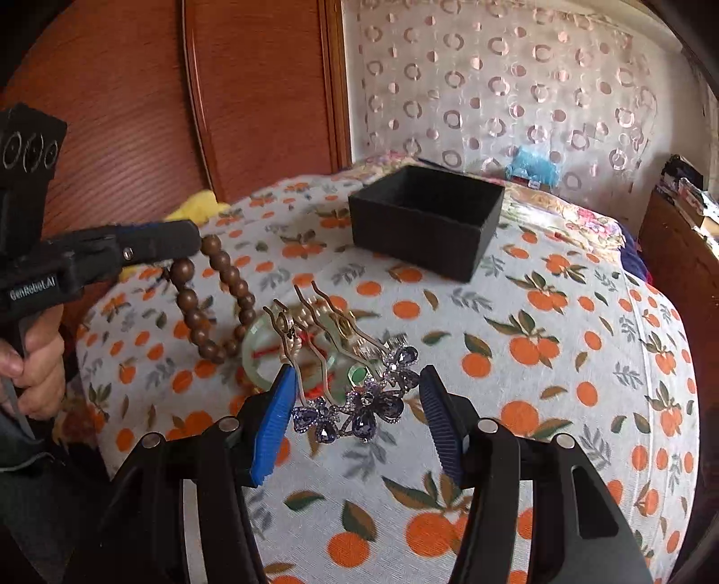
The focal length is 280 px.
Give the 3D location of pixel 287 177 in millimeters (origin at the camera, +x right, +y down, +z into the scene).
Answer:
(-310, -549, 1098)

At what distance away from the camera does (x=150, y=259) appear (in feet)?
0.340

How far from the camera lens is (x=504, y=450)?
2.41 inches

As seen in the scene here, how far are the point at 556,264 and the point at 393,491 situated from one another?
0.274m

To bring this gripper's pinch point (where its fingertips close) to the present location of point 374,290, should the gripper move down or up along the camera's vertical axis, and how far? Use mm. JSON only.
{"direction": "up", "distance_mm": 47}

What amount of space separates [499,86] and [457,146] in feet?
1.992

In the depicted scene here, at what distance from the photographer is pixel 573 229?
86.5 cm

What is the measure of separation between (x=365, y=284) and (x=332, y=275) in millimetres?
34

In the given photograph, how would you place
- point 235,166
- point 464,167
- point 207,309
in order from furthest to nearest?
point 464,167 > point 235,166 > point 207,309

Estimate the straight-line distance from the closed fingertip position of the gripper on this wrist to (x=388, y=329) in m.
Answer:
0.078

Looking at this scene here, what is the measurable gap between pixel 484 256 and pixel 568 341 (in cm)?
12.3

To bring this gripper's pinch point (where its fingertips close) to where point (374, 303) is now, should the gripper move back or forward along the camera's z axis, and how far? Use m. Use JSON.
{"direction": "forward", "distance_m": 0.094}

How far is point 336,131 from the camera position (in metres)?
1.226

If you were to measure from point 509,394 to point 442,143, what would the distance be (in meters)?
2.129

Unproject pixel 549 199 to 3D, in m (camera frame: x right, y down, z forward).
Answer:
(0.906, -0.489, 1.012)

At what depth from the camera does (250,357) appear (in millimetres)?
184

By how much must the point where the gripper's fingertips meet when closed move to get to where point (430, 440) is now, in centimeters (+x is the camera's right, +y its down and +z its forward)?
(4.0, 4.2, 1.1)

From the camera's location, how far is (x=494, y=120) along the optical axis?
1.449 metres

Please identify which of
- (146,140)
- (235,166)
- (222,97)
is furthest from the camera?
(235,166)

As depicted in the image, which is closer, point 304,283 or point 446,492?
point 446,492

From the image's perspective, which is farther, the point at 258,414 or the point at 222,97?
the point at 222,97

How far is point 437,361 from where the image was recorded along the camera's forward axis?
178 mm

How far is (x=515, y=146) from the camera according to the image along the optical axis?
4.934 feet

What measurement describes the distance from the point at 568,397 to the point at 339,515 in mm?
165

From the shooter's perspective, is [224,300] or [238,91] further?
[238,91]

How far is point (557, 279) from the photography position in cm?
22.8

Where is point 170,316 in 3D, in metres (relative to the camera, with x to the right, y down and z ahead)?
(-0.187, 0.013, 0.229)
